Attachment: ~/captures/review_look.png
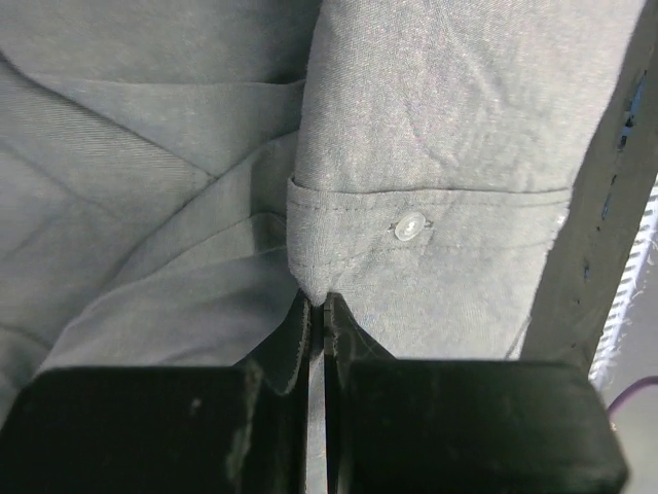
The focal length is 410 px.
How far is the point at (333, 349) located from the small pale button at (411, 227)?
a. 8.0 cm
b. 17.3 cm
a.
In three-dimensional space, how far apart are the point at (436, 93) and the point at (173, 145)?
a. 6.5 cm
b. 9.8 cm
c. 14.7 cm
b.
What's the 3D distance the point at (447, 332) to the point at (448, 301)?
1.6 cm
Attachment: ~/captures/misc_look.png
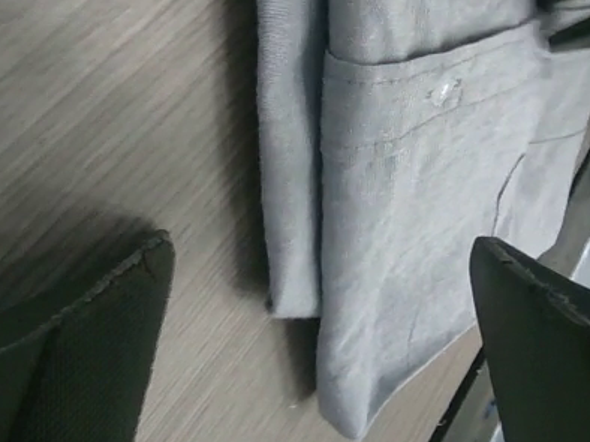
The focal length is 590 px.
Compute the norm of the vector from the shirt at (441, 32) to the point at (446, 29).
0.3 cm
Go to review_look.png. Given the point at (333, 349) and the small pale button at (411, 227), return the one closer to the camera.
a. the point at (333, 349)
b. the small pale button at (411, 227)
a.
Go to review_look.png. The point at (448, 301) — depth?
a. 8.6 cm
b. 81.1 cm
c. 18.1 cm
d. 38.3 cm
c.
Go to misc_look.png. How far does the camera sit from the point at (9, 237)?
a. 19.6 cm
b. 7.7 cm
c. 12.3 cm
c.
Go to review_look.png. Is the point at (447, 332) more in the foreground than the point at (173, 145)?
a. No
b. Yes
a.
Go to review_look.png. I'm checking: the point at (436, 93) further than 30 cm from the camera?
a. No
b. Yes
a.
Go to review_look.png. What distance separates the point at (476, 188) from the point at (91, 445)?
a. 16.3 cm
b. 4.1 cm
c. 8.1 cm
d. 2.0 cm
a.
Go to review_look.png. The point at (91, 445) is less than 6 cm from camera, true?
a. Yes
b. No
a.
